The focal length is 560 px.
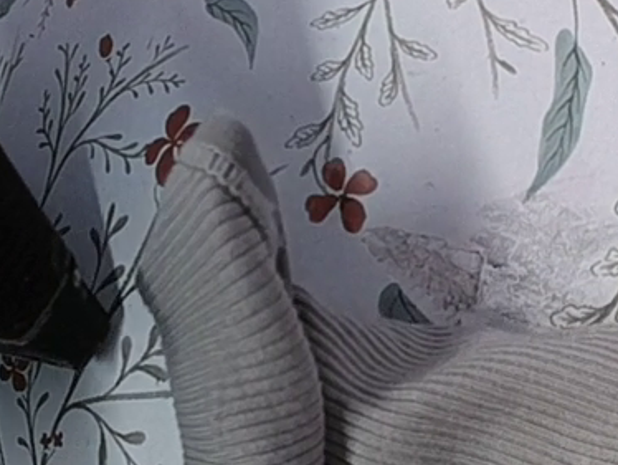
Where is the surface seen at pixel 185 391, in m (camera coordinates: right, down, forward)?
(-0.019, 0.025, 0.085)

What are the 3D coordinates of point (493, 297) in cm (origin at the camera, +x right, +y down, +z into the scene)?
(3.2, 1.1, 9.4)

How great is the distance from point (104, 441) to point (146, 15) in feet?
0.384

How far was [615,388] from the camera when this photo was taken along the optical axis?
0.076m

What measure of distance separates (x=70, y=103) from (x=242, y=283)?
10.6 cm

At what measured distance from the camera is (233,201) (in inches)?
3.43

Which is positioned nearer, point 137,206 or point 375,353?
point 375,353

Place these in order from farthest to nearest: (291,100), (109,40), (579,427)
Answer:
(109,40) → (291,100) → (579,427)

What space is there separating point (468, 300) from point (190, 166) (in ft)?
0.175

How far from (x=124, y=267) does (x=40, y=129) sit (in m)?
0.064

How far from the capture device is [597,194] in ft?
0.297

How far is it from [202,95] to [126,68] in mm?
32

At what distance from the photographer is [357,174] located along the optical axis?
11.1 cm

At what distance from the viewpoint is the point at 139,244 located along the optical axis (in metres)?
0.130

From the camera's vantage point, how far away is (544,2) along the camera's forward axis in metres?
0.102

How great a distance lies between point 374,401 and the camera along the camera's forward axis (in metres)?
0.087

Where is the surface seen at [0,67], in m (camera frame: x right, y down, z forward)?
(-0.113, -0.064, 0.183)

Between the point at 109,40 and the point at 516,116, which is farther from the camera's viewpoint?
the point at 109,40

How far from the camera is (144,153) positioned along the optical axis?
0.137 metres

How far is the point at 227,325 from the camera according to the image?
0.083m

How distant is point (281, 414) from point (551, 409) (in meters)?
0.042

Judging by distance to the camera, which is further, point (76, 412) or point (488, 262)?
point (76, 412)

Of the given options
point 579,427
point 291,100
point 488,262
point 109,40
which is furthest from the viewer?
point 109,40
